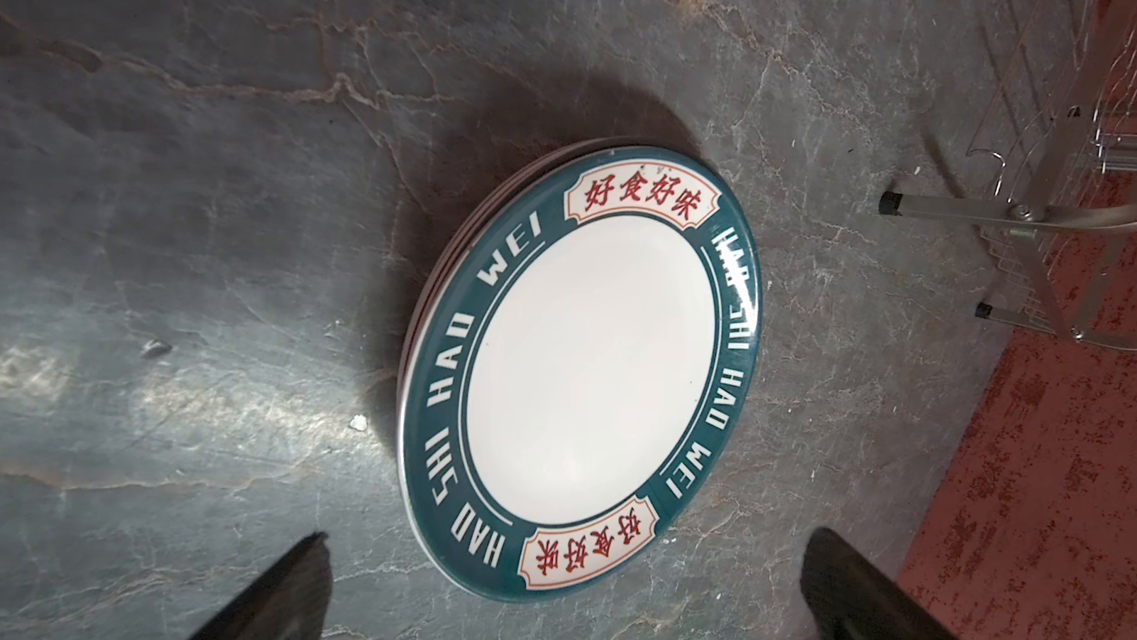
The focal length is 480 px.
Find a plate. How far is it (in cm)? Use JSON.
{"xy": [580, 361], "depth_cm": 21.8}
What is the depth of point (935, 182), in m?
0.398
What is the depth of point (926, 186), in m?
0.391
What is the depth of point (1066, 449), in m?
0.629
